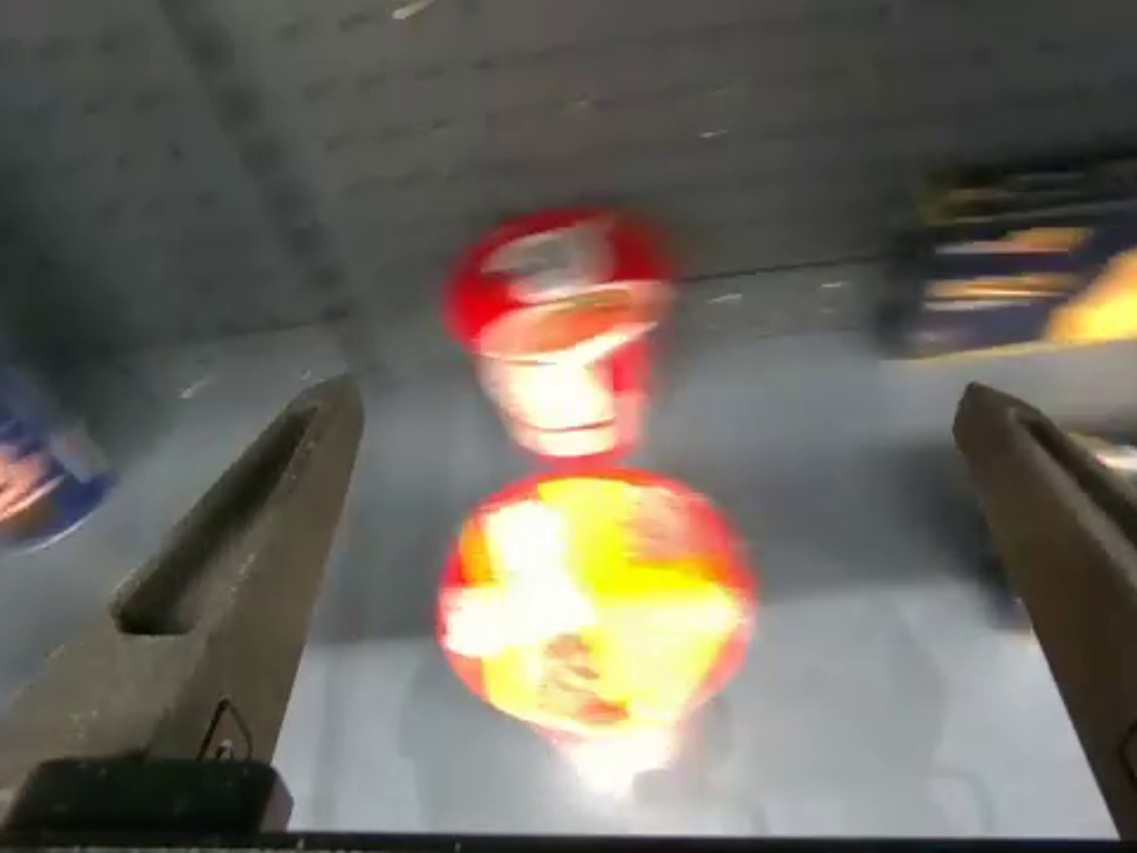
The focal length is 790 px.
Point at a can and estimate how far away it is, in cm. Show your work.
Pixel: (557, 299)
Edge pixels: (559, 212), (559, 458)
Size in the image = 458 - 212 = 246 px
Real size ≈ 13.4 cm
Distance from the camera = focal length * real size / size in the image = 790 * 13.4 / 246 = 43.0 cm
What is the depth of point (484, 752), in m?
0.351
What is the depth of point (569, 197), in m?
0.416
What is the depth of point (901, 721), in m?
0.341
